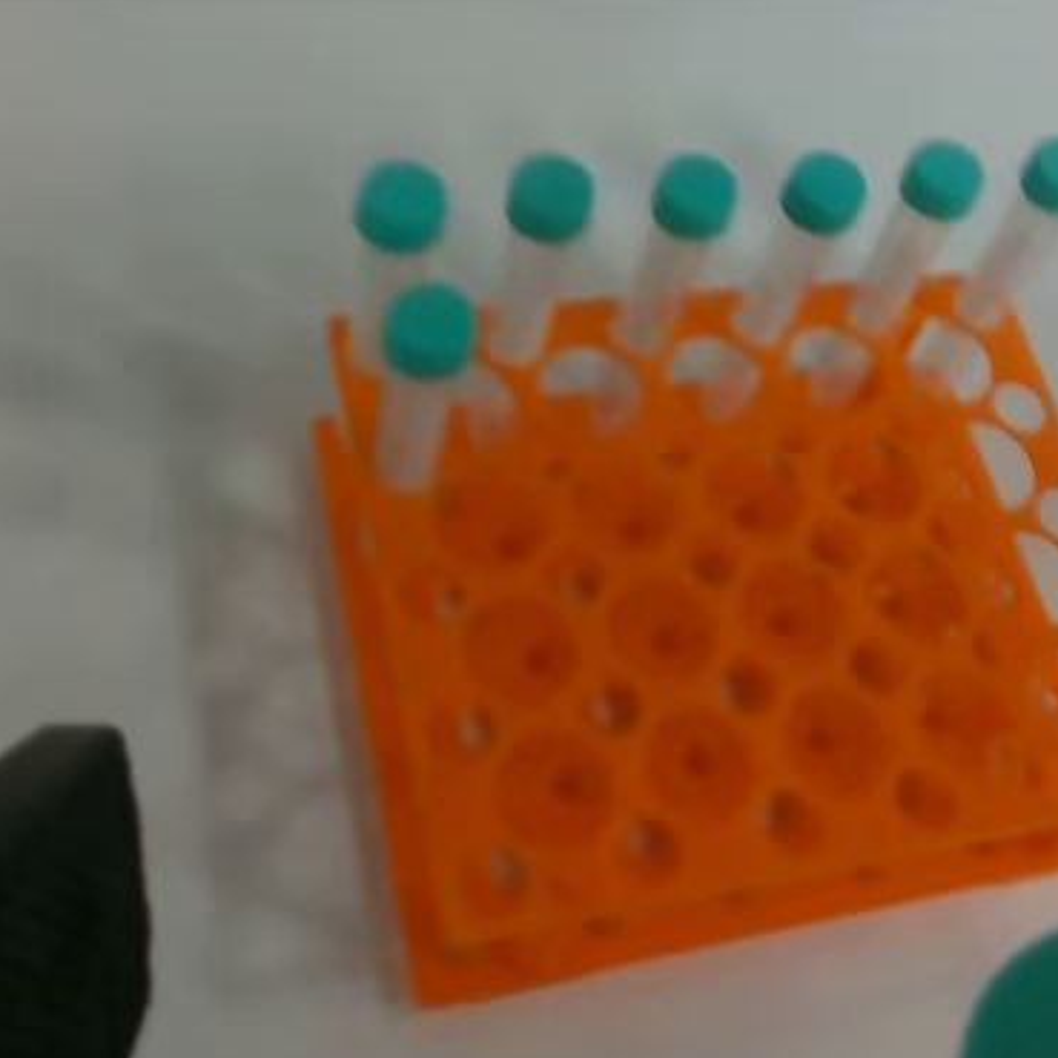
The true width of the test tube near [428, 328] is 1.6 centimetres.
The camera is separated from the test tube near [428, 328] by 38.9 centimetres.
